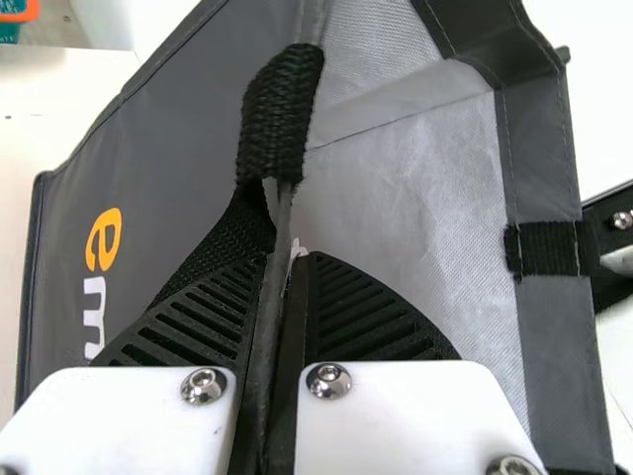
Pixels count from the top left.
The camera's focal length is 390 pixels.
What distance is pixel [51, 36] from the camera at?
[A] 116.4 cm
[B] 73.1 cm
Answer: B
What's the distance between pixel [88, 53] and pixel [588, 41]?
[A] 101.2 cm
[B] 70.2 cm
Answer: B
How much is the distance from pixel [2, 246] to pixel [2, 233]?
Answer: 1.8 cm
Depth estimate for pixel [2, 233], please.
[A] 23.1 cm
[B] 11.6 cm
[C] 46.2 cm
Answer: C
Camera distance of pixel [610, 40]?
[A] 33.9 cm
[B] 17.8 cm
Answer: A
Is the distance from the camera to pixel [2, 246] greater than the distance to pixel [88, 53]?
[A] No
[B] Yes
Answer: A
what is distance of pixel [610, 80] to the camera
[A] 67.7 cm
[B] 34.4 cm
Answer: B
